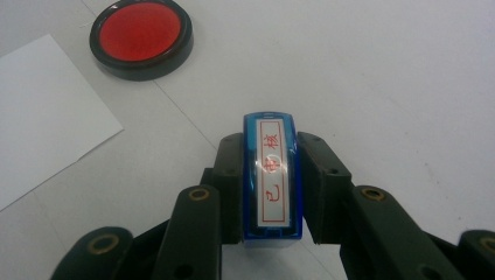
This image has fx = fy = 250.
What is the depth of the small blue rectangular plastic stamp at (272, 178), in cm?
9.3
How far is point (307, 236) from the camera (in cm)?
13.1
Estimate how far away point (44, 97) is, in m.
0.16
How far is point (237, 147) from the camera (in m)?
0.09
